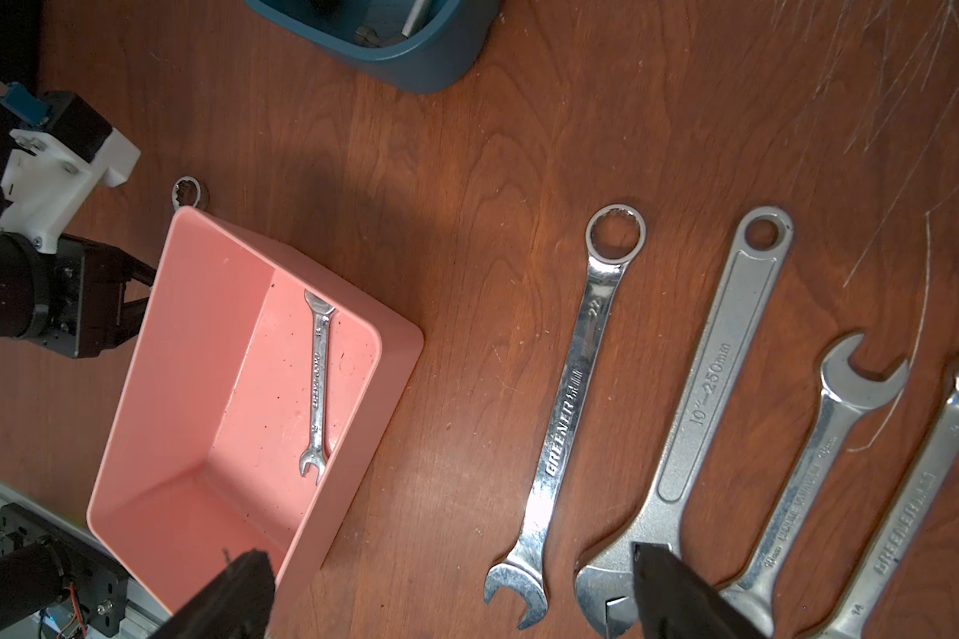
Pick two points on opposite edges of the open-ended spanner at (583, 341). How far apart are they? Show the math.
Real size ≈ 24.1 cm
Endpoints: (517, 593), (619, 204)
Size in pixels = √((619 - 517)² + (593 - 204)²) = 402 px
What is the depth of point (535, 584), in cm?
26.3
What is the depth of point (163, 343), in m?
0.270
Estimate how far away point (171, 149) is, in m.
0.339
